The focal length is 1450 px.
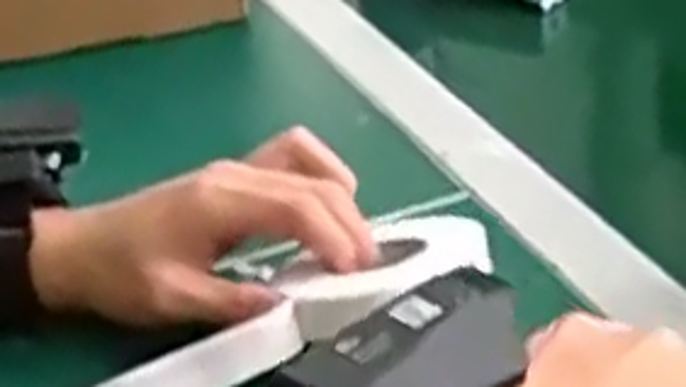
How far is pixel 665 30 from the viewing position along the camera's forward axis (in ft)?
3.92

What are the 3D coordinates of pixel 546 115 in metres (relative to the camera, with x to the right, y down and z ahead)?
(0.177, -0.068, 1.297)

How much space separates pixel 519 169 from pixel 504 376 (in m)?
0.37

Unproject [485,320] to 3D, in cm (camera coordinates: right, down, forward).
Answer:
(3.6, 3.2, 37.1)

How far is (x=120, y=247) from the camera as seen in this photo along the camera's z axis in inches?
22.88

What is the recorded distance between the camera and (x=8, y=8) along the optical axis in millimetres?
820

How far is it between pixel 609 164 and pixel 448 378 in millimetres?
943

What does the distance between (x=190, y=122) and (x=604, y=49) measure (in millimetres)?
477

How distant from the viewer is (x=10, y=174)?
60.3cm

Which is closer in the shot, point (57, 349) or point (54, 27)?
point (57, 349)

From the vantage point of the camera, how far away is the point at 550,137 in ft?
4.26

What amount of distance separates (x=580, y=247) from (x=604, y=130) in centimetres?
59.0

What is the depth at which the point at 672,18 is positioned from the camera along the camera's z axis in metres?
1.18

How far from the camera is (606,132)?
1.27m

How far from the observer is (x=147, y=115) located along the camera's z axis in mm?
882

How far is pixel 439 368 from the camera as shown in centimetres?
35.6

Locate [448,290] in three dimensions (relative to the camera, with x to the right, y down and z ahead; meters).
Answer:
(0.027, 0.025, 0.371)

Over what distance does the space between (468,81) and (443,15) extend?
0.37m

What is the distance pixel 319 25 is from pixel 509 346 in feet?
1.77
